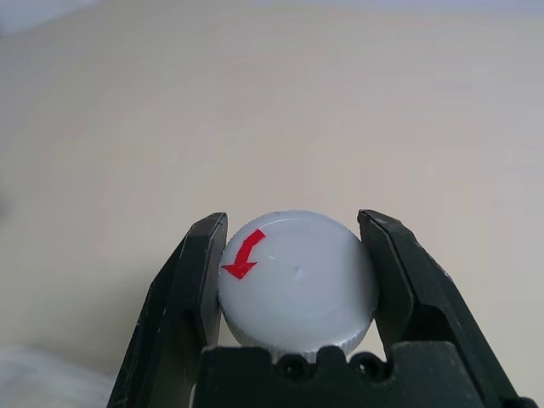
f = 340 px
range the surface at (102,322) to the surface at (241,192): 15.8 centimetres.
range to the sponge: Sponge not found.
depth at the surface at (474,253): 25.9 centimetres.
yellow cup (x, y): No yellow cup in view.
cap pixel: (306,297)
